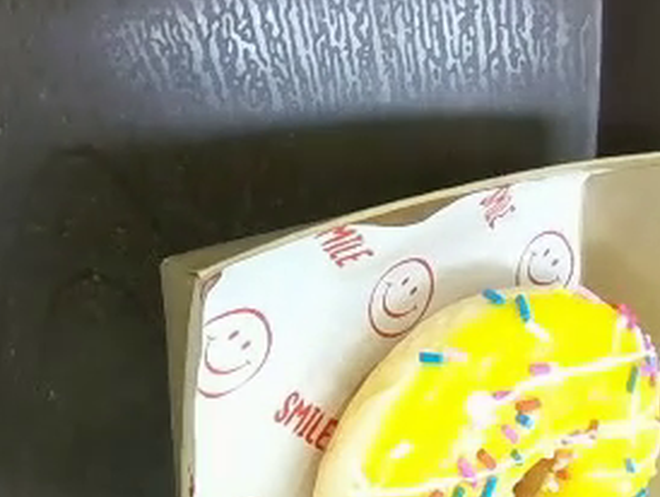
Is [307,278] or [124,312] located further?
[124,312]

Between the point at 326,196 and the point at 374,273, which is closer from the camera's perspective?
the point at 374,273

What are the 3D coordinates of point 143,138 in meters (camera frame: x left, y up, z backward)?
(0.044, 0.027, -0.205)

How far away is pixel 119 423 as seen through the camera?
22.3 centimetres

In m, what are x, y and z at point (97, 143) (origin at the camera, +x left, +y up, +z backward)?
(0.055, 0.026, -0.203)

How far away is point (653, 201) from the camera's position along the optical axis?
200 mm

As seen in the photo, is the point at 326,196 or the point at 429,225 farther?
the point at 326,196

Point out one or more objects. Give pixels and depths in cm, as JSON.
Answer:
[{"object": "filled box", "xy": [261, 324], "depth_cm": 15.1}]

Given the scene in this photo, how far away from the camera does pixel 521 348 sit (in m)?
0.176

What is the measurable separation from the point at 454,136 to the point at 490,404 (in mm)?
78

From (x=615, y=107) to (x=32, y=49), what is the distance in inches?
5.85

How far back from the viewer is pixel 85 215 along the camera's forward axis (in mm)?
206

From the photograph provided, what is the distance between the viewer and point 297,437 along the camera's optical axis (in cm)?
16.5

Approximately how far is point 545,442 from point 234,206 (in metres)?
0.093

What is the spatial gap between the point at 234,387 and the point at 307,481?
32 millimetres

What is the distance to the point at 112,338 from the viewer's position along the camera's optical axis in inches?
8.52

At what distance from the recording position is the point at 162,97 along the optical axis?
203 mm

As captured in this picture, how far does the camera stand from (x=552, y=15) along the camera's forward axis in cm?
21.9
